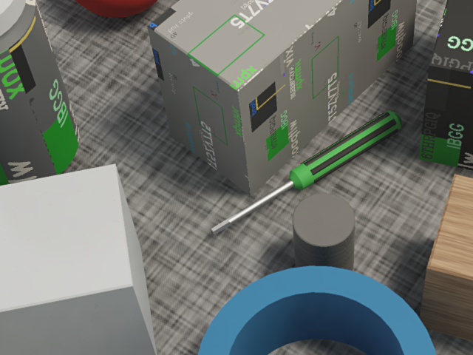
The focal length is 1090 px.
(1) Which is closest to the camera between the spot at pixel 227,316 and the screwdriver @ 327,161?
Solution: spot at pixel 227,316
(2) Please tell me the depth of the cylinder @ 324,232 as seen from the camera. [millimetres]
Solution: 499
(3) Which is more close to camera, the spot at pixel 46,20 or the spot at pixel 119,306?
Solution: spot at pixel 119,306
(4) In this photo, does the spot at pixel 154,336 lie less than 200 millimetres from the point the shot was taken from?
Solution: no
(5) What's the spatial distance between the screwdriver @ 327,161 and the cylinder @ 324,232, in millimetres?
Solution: 68
